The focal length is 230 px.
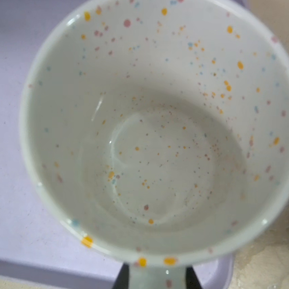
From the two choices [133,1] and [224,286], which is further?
[224,286]

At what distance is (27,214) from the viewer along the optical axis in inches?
7.65

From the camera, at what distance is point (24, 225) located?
195mm

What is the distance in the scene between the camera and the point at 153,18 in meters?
0.089

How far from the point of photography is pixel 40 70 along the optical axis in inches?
3.02

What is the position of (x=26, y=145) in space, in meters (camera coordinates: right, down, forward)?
(-0.035, 0.000, 0.071)

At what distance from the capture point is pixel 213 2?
7.7cm

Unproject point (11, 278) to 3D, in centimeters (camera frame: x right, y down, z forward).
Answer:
(-10.5, 10.0, 18.8)

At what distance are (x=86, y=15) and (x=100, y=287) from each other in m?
0.173

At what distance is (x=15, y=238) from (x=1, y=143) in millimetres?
75

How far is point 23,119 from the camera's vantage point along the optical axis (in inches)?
2.86

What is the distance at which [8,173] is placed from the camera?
0.198 m

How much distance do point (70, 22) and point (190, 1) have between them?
0.138ft

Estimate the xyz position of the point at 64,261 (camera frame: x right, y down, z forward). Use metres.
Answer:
(-0.064, 0.088, 0.188)

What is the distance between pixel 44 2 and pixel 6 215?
0.551ft

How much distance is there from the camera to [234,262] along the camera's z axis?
6.46 inches

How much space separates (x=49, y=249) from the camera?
19.0 centimetres

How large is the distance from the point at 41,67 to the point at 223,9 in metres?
0.064

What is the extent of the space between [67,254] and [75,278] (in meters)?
0.018
